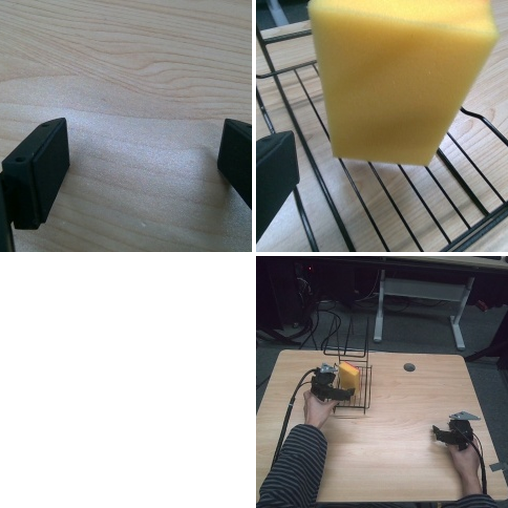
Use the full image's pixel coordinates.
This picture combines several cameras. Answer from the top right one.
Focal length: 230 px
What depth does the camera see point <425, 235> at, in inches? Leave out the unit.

6.8

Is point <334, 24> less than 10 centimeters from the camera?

Yes

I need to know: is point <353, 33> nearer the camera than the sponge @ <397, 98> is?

Yes

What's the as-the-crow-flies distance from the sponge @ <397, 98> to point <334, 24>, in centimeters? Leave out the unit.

4.3

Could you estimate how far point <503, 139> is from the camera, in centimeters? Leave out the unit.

15.8

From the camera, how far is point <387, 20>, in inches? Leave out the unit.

3.1

